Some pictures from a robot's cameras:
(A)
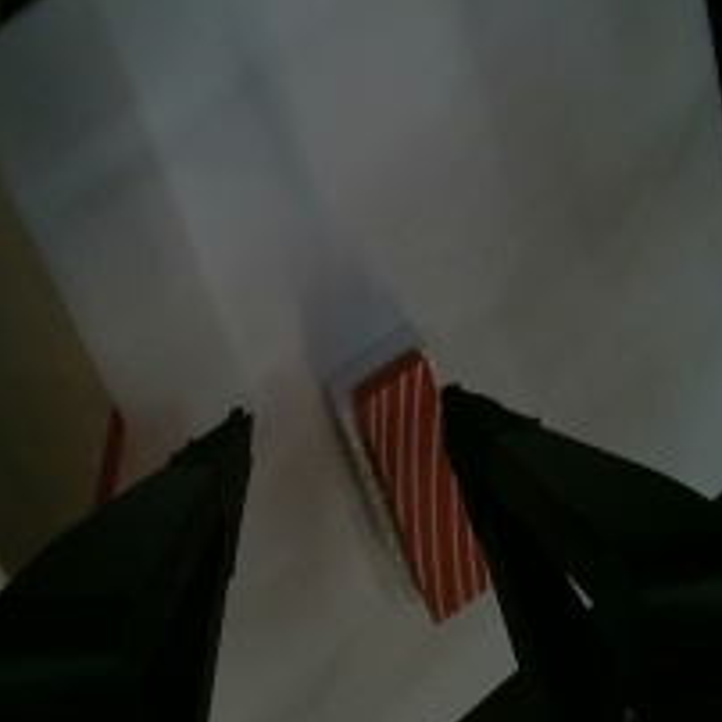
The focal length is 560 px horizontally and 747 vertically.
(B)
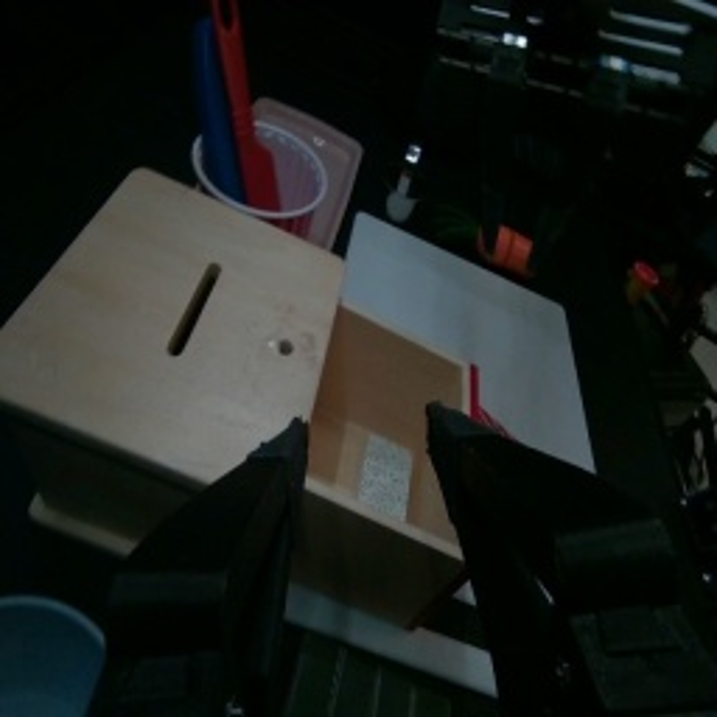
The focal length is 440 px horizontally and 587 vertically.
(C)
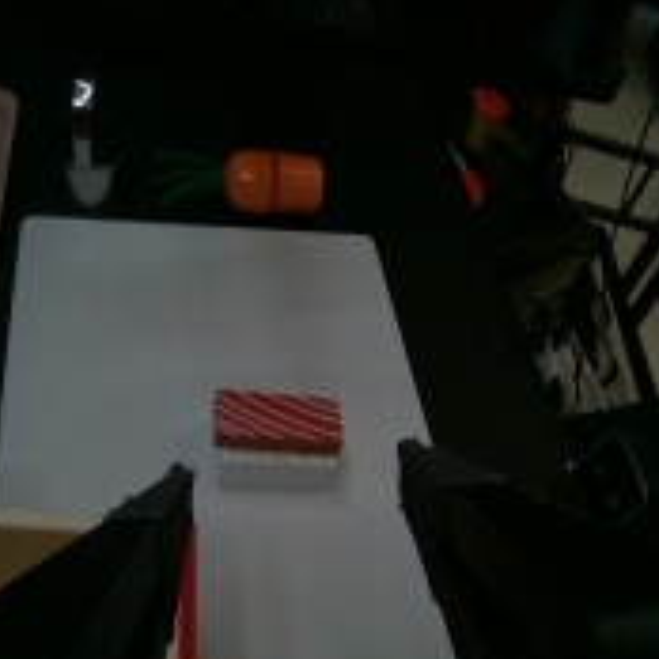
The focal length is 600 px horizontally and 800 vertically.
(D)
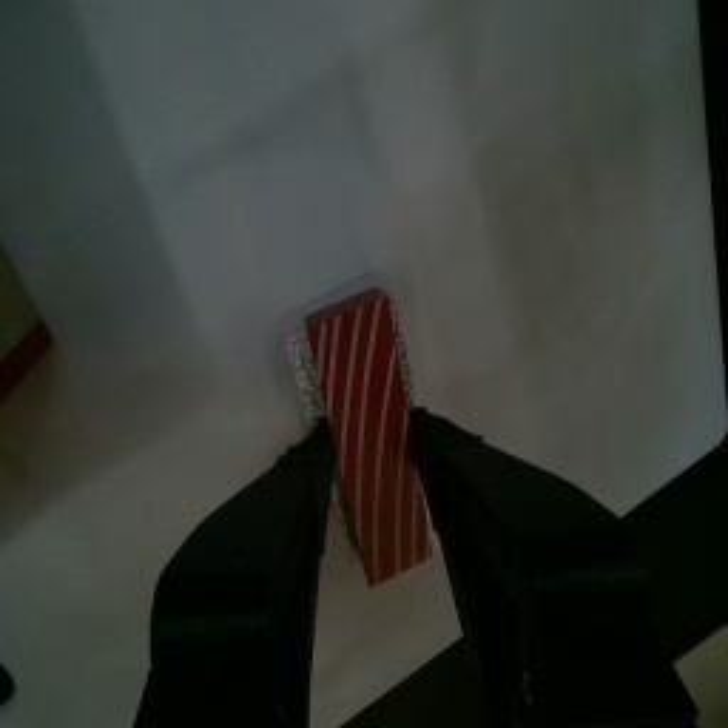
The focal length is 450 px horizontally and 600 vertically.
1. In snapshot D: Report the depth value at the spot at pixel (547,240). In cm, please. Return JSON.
{"answer_cm": 17.1}
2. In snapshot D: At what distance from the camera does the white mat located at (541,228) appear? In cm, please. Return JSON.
{"answer_cm": 17.0}
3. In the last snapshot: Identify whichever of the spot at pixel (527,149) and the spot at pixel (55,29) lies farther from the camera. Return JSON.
{"answer": "spot at pixel (527,149)"}
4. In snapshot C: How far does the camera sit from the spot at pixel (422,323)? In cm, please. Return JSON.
{"answer_cm": 47.1}
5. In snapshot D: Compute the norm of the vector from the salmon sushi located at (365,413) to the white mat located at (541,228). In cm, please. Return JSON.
{"answer_cm": 9.0}
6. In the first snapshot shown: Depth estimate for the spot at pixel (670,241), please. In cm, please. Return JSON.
{"answer_cm": 23.3}
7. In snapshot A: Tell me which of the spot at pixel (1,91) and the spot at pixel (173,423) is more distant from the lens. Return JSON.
{"answer": "spot at pixel (173,423)"}
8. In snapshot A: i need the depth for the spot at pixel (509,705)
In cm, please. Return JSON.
{"answer_cm": 28.1}
